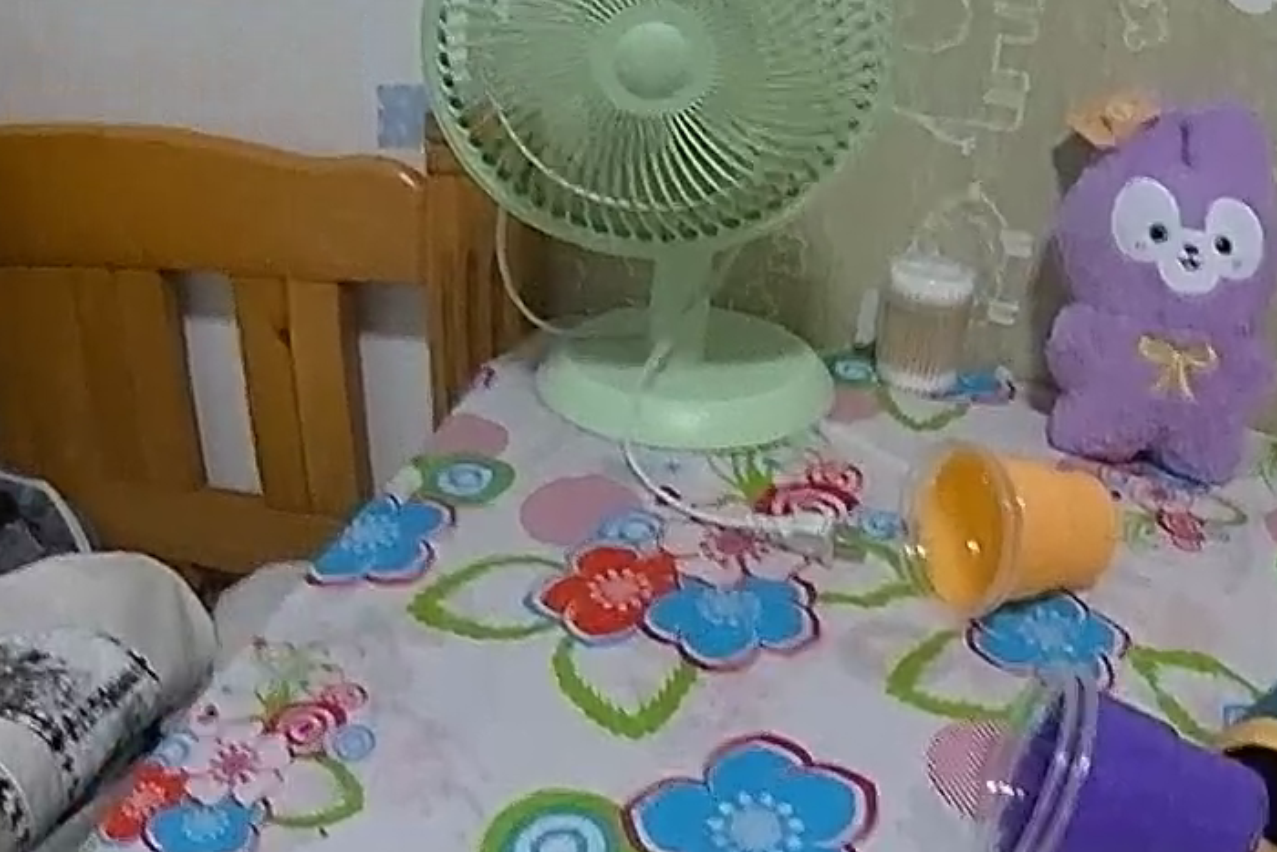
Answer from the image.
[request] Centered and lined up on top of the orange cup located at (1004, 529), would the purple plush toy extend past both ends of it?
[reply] yes
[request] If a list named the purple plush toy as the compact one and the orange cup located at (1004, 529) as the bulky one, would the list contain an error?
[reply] yes
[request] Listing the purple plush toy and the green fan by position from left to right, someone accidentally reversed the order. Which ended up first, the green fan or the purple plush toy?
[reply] the purple plush toy
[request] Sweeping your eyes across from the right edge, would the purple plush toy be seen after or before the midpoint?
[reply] before
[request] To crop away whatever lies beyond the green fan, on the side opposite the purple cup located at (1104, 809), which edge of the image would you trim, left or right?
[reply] left
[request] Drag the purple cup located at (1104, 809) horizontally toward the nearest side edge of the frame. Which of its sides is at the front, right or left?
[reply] right
